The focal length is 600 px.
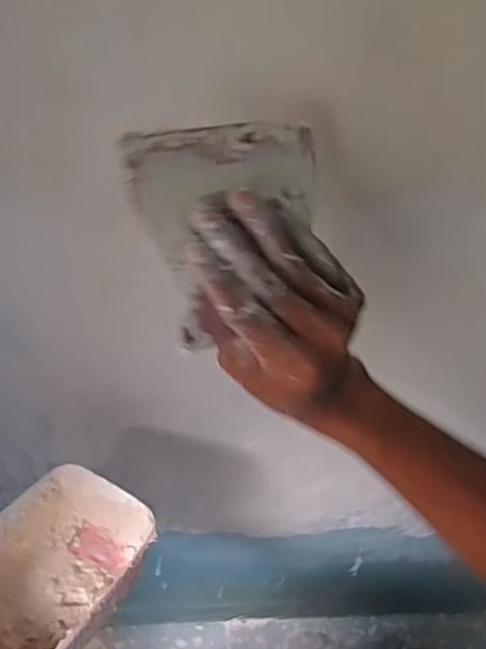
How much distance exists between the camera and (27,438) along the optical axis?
0.660 m

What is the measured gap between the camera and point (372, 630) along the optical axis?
1.560 meters

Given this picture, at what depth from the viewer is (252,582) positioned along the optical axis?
4.026 ft

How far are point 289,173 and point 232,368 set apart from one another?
0.115 meters

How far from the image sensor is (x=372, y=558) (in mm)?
1145

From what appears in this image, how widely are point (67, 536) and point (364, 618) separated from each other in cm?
129.3

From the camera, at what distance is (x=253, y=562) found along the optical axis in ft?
3.728

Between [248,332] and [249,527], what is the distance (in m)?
0.721

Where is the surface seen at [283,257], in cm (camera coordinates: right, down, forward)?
(1.9, -3.2, 32.6)

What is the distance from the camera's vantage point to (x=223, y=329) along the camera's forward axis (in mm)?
323

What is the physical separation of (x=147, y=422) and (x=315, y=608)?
3.777 ft

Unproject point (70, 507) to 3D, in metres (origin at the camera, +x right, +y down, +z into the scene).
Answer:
(-0.164, 0.175, 0.541)

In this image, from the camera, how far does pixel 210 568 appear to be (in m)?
1.178

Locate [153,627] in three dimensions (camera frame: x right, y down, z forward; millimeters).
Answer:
(-233, 791, 1470)

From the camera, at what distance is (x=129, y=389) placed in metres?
0.613

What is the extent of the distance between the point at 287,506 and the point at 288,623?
72.8cm

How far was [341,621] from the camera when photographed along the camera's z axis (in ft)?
5.176
